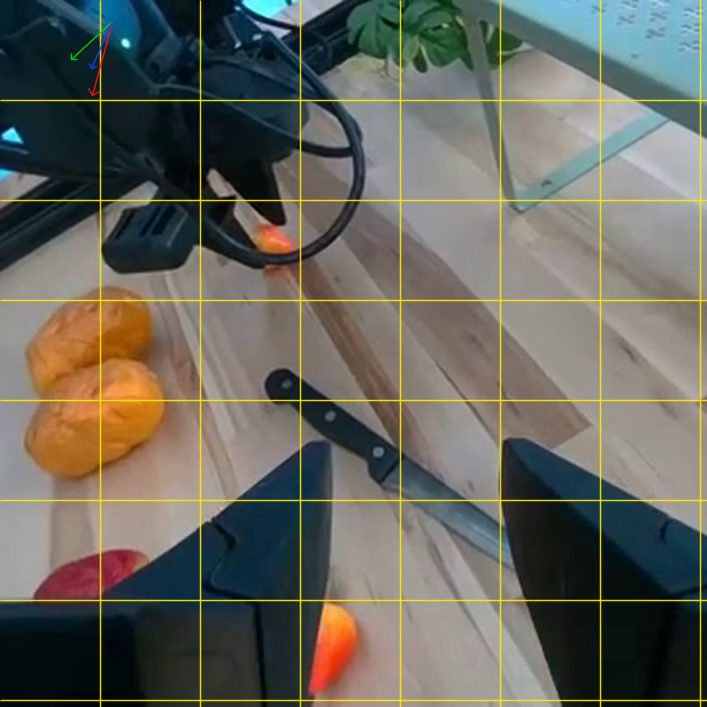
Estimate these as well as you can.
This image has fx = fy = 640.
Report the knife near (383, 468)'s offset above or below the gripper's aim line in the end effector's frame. The knife near (383, 468) is 11.3 cm down.
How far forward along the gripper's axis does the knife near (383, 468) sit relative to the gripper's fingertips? 19.0 cm more.
